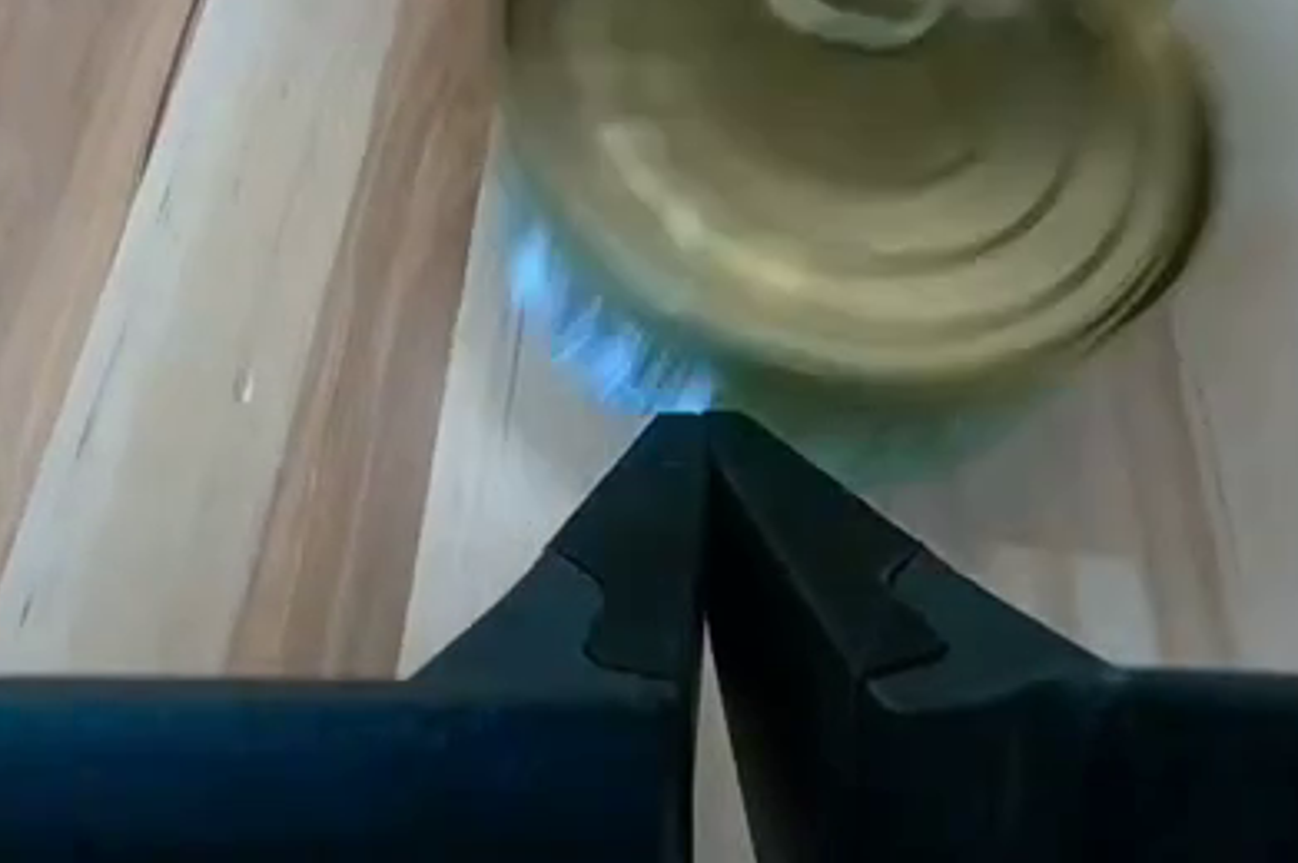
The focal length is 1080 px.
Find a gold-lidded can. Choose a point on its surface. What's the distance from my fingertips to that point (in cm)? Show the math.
Where the fingertips would meet: pixel (711, 467), depth ≈ 11.0 cm
Gold-lidded can: pixel (858, 104), depth ≈ 10.8 cm
Ahead = object depth - fingertip depth = 10.8 - 11.0 = -0.2 cm
Right of the fingertips ≈ 1.5 cm
Down from the fingertips ≈ -3.7 cm
Straight-line distance = √(ahead² + right² + down²) = √((-0.2)² + 1.5² + (-3.7)²) = 4.0 cm
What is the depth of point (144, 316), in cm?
13.2
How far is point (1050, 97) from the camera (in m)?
0.112
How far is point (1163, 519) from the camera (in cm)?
13.5
